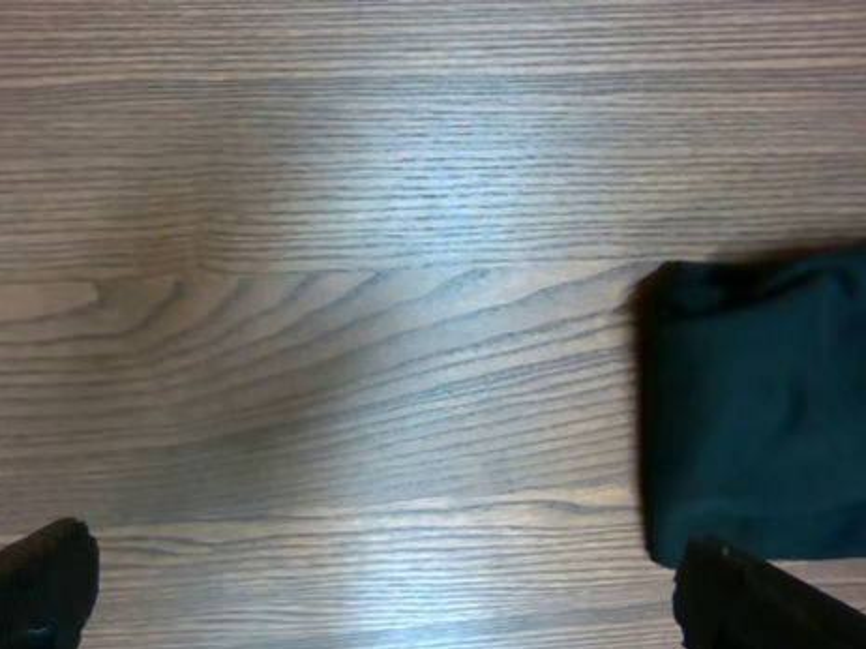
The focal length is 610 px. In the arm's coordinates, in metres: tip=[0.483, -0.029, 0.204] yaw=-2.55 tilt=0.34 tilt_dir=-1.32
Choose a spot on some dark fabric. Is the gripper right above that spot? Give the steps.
Dark fabric: pixel (814, 355)
Going straight down, the gripper lands at: (338, 349)
Offset right in the image ≈ 0.250 m
Offset up in the image ≈ -0.003 m
Image right, in the arm's axes = (cos(yaw), sin(yaw)) = (cos(-2.55), sin(-2.55)) = (-0.830, -0.558)
Image up, in the arm's axes = (-sin(yaw), cos(yaw)) = (0.558, -0.830)
Move = offset right × image right + offset up × image up = 0.250 × (-0.830, -0.558) + (-0.003) × (0.558, -0.830) = (-0.209, -0.137) m
Target = tip + move = (0.483, -0.029) + (-0.209, -0.137) = (0.274, -0.166) m
Length of the move = √((-0.209)² + (-0.137)²) = 0.250 m
Lined up (within 0.02 m)? 0.250 ≥ 0.02, so no
